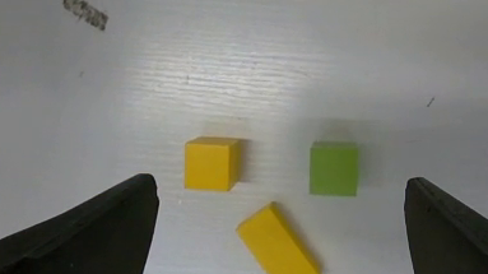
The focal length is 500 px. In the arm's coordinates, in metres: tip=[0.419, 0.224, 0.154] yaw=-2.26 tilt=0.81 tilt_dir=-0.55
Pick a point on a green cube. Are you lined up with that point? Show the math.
Green cube: pixel (334, 170)
Where the gripper would land if lowered straight down: (320, 145)
Gap right in the picture ≈ 0.007 m
Gap up in the picture ≈ -0.012 m
Picture right, in the arm's axes = (cos(yaw), sin(yaw)) = (cos(-2.26), sin(-2.26)) = (-0.636, -0.772)
Picture up, in the arm's axes = (-sin(yaw), cos(yaw)) = (0.772, -0.636)
Move = gap right × picture right + gap up × picture up = 0.007 × (-0.636, -0.772) + (-0.012) × (0.772, -0.636) = (-0.014, 0.002) m
New position = tip + move = (0.419, 0.224) + (-0.014, 0.002) = (0.405, 0.226) m
Length of the move = √((-0.014)² + 0.002²) = 0.014 m
Lined up (within 0.02 m)? 0.014 < 0.02, so yes
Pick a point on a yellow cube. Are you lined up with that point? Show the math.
Yellow cube: pixel (213, 163)
Where the gripper would land if lowered straight down: (320, 145)
Gap right in the picture ≈ -0.057 m
Gap up in the picture ≈ -0.011 m
Picture right, in the arm's axes = (cos(yaw), sin(yaw)) = (cos(-2.26), sin(-2.26)) = (-0.636, -0.772)
Picture up, in the arm's axes = (-sin(yaw), cos(yaw)) = (0.772, -0.636)
Move = gap right × picture right + gap up × picture up = -0.057 × (-0.636, -0.772) + (-0.011) × (0.772, -0.636) = (0.028, 0.051) m
New position = tip + move = (0.419, 0.224) + (0.028, 0.051) = (0.447, 0.275) m
Length of the move = √(0.028² + 0.051²) = 0.058 m
Lined up (within 0.02 m)? 0.058 ≥ 0.02, so no
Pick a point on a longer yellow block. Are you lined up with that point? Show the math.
Longer yellow block: pixel (277, 251)
Where the gripper would land if lowered straight down: (320, 145)
Gap right in the picture ≈ -0.025 m
Gap up in the picture ≈ -0.062 m
Picture right, in the arm's axes = (cos(yaw), sin(yaw)) = (cos(-2.26), sin(-2.26)) = (-0.636, -0.772)
Picture up, in the arm's axes = (-sin(yaw), cos(yaw)) = (0.772, -0.636)
Move = gap right × picture right + gap up × picture up = -0.025 × (-0.636, -0.772) + (-0.062) × (0.772, -0.636) = (-0.032, 0.059) m
New position = tip + move = (0.419, 0.224) + (-0.032, 0.059) = (0.387, 0.283) m
Length of the move = √((-0.032)² + 0.059²) = 0.067 m
Lined up (within 0.02 m)? 0.067 ≥ 0.02, so no
